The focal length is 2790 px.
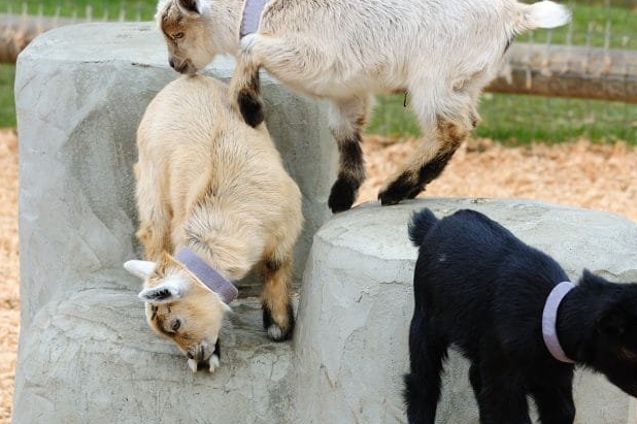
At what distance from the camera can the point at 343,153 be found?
10.7 meters

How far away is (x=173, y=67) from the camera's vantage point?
35.0 feet

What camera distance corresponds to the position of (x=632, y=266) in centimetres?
886

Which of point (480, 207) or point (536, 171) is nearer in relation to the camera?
point (480, 207)

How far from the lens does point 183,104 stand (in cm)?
1041

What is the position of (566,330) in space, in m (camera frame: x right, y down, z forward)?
(0.64, 0.31, 7.20)

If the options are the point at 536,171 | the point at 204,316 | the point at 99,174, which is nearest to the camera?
the point at 204,316

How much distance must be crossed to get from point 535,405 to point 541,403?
2.43 ft

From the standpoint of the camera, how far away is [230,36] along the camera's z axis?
34.6ft

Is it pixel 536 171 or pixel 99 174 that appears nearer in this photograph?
pixel 99 174

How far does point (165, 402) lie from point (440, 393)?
1.73m

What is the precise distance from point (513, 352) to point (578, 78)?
40.3ft

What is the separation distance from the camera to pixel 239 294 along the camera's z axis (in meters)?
11.3

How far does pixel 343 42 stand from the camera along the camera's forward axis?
996 cm

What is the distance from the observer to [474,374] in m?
8.25

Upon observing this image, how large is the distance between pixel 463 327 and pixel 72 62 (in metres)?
3.72

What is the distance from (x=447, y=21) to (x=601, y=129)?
1169 cm

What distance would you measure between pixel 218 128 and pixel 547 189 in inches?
337

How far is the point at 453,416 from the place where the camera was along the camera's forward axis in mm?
8984

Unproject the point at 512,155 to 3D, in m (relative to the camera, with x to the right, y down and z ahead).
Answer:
(1.40, -0.41, 20.13)

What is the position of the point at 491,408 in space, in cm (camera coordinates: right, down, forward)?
(47, 54, 765)

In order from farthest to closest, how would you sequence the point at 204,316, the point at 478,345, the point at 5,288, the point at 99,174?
the point at 5,288 → the point at 99,174 → the point at 204,316 → the point at 478,345

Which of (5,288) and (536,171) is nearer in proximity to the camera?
(5,288)
